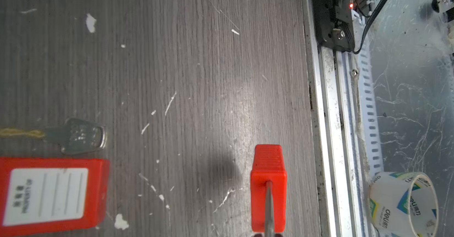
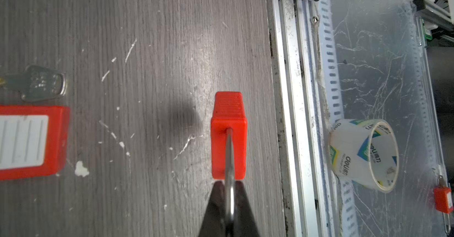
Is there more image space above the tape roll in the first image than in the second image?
yes

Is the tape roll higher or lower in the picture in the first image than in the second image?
lower

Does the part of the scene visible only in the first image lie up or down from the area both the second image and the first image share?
up

